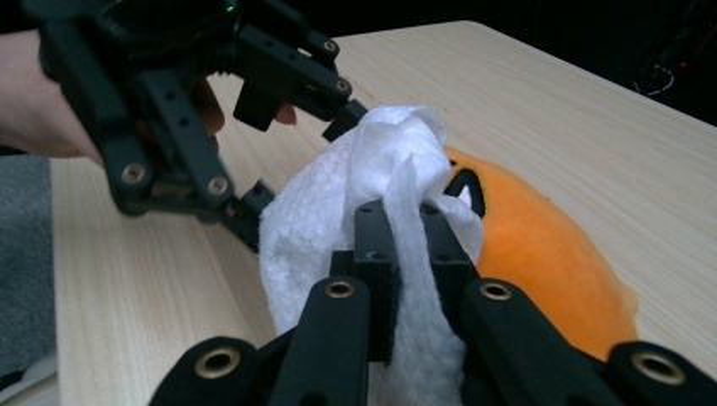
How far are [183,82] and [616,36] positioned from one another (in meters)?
1.673

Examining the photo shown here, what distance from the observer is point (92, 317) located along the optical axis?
0.634 ft

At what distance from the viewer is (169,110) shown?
115 millimetres

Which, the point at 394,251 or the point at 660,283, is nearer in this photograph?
the point at 394,251

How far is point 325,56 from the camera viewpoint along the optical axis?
166mm

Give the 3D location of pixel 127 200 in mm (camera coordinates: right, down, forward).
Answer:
(-67, -1, 107)

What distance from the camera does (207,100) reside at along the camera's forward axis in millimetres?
167

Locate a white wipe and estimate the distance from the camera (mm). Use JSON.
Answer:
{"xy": [372, 195], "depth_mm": 101}

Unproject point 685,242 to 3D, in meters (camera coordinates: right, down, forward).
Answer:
(0.236, 0.028, 0.262)

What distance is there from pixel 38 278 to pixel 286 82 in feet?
3.840

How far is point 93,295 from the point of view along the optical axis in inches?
7.97

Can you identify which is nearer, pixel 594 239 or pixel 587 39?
pixel 594 239

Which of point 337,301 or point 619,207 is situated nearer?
point 337,301

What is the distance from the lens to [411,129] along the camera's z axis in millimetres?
118

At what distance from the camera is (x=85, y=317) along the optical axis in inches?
7.60

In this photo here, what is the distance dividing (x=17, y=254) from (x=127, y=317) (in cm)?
115.4

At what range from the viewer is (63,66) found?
0.360ft

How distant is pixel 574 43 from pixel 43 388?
5.610 feet
